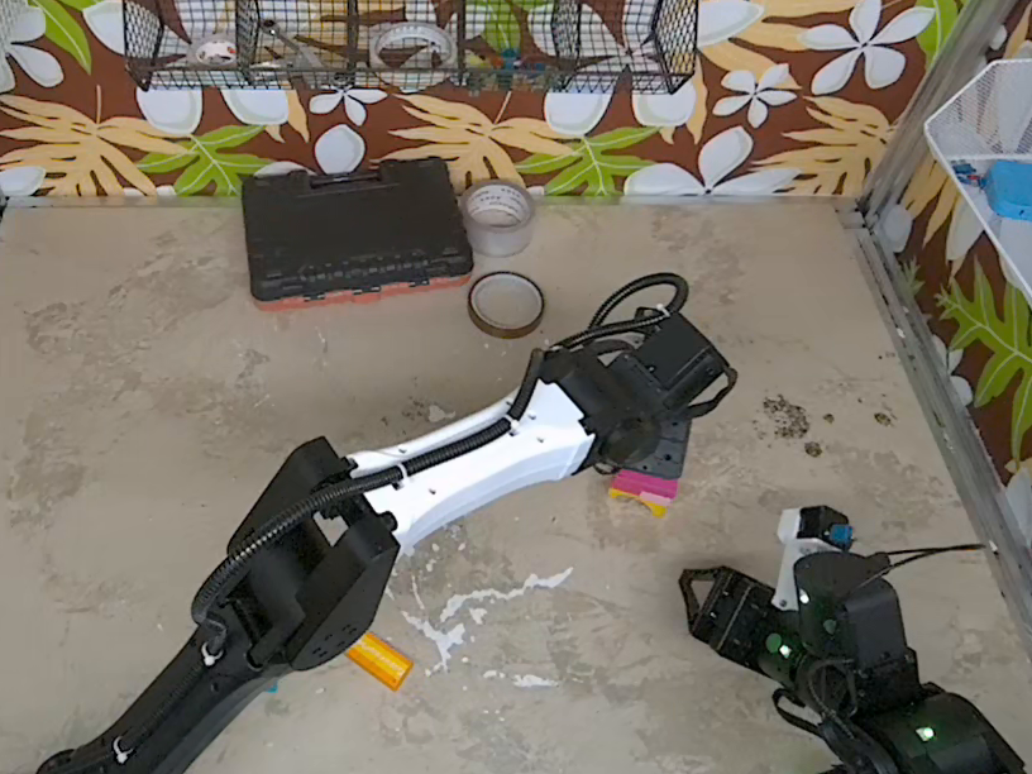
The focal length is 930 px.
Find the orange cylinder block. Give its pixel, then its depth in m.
(387, 665), 0.846 m
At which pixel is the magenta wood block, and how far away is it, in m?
(662, 490), 0.914 m
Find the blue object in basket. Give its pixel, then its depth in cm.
(1022, 189), 87.3 cm
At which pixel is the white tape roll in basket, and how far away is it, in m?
(392, 44), 0.994 m
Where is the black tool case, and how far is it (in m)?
(390, 227), 1.154 m
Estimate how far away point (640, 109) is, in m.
1.160
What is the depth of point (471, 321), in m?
1.107
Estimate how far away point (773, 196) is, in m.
1.271
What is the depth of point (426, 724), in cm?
82.3
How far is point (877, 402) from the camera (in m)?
1.043
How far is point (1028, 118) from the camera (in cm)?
97.5
